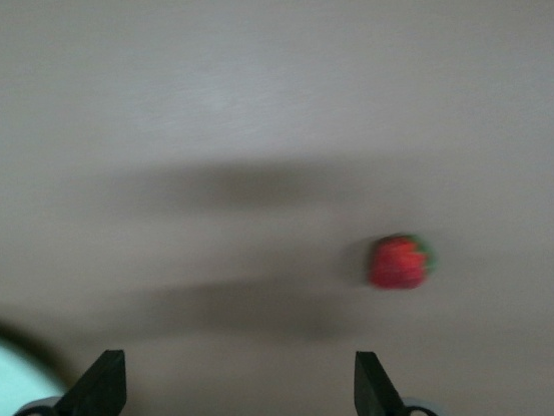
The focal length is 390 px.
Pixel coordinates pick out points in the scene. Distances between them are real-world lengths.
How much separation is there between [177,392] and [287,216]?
138 mm

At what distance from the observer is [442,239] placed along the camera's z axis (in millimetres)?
244

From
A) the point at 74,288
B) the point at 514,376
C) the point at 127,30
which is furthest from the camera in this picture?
the point at 514,376

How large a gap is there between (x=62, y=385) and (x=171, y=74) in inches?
8.12

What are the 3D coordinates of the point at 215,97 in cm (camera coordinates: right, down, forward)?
(-3.5, -6.3, 22.1)

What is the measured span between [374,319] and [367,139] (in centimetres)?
11.4

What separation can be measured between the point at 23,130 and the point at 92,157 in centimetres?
4.2

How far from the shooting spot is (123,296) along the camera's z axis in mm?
238

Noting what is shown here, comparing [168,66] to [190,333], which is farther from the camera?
[190,333]

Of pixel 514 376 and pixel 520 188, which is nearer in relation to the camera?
pixel 520 188

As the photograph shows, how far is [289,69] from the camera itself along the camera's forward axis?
0.725 feet

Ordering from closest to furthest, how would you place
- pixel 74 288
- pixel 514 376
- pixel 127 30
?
pixel 127 30
pixel 74 288
pixel 514 376

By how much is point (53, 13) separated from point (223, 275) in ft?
0.577

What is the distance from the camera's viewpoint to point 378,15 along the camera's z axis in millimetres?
219

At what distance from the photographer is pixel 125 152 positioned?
22.4 cm

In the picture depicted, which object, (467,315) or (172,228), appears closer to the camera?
(172,228)

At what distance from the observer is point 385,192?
237mm

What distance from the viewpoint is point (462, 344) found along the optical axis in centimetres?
25.8

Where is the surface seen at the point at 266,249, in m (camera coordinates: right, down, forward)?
(-0.006, 0.025, 0.239)

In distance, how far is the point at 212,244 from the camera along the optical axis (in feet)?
0.774

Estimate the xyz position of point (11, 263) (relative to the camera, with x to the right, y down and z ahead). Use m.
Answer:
(-0.162, 0.034, 0.230)

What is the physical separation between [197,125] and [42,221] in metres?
0.110

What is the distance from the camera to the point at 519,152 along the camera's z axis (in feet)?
0.780
